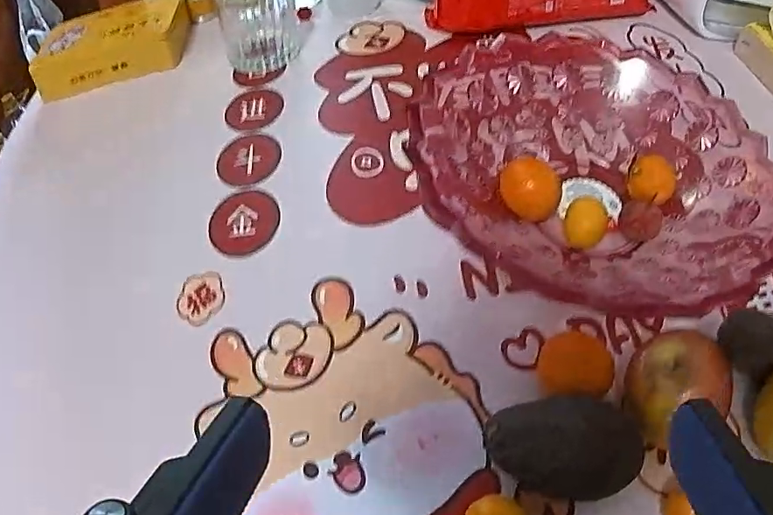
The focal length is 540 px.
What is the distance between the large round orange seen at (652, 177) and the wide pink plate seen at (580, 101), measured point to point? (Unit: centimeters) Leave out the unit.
10.3
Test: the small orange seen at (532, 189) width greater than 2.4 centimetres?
Yes.
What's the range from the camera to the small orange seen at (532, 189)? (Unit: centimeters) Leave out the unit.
36.1
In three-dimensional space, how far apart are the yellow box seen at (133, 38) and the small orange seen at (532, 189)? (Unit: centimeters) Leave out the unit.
43.7
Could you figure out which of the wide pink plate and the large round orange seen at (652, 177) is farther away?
wide pink plate
